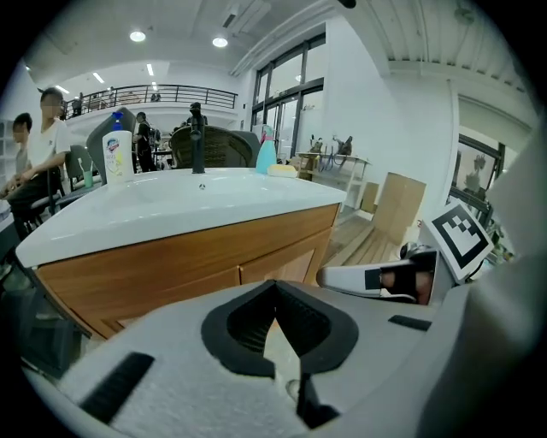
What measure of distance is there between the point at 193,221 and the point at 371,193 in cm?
239.0

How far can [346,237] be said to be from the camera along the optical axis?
4.058ft

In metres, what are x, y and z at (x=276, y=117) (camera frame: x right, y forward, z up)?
(0.099, 3.487, 3.101)

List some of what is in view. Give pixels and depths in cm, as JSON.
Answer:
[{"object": "closed wooden cabinet doors", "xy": [265, 265], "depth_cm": 22.5}]

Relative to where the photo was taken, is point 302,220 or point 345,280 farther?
point 302,220

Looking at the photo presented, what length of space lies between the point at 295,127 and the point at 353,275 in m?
3.88

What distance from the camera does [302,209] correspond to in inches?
8.93

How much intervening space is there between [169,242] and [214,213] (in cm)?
5.9

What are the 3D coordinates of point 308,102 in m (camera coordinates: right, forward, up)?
(0.907, 2.594, 2.903)

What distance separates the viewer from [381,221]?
1720 millimetres

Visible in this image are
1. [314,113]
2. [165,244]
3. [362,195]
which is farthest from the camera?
[314,113]

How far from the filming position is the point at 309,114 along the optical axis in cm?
267.3

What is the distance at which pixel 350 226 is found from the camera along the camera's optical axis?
4.910ft

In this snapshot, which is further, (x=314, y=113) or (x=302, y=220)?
(x=314, y=113)

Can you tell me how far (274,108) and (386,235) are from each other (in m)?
4.54

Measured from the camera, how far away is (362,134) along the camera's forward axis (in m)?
1.70

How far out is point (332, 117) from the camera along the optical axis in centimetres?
201.1

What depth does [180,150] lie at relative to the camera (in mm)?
568
